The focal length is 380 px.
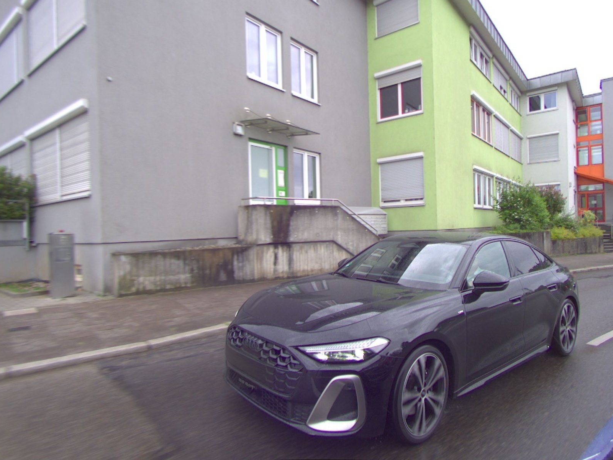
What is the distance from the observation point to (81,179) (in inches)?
316

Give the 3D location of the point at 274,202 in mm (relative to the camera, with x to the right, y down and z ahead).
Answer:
(-912, -747, 10915)

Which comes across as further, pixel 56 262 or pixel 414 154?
pixel 414 154

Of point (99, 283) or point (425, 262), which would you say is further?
point (99, 283)

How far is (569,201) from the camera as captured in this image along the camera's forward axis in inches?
933

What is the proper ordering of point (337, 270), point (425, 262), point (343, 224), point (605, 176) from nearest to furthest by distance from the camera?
point (337, 270)
point (425, 262)
point (343, 224)
point (605, 176)

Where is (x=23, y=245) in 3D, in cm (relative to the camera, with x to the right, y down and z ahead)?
(-695, 37, 969)

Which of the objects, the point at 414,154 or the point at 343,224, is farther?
the point at 414,154

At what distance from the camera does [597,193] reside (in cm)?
2801

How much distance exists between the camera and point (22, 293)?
7.29 metres

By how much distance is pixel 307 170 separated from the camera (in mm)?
12070

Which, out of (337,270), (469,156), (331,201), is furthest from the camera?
(469,156)

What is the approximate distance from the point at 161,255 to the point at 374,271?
4.87 m

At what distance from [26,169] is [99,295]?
5122 millimetres

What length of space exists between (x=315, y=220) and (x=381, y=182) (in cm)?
559

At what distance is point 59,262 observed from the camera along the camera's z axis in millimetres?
7189

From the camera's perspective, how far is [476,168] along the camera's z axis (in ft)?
55.8

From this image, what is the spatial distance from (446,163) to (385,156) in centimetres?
227

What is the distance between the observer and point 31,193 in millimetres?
9964

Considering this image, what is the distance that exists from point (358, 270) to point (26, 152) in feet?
32.8

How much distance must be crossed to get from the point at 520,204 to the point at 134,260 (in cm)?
1565

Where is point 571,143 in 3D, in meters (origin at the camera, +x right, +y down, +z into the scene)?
(17.43, -5.42, 24.22)

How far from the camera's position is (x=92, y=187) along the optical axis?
7.49m
